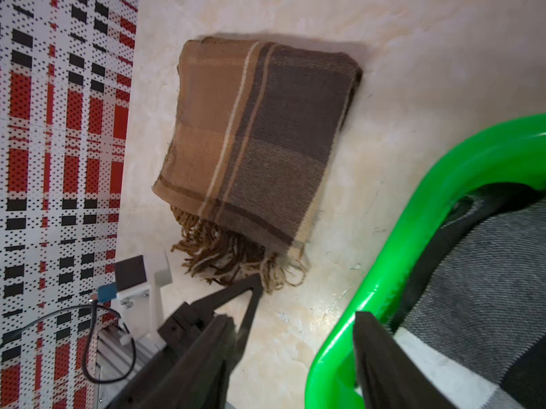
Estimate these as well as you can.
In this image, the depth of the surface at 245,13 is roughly 33.5 cm.
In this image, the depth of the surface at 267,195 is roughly 28.4 cm.
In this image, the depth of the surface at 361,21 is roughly 24.6 cm.
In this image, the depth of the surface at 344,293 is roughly 25.4 cm.
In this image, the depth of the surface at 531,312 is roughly 14.7 cm.
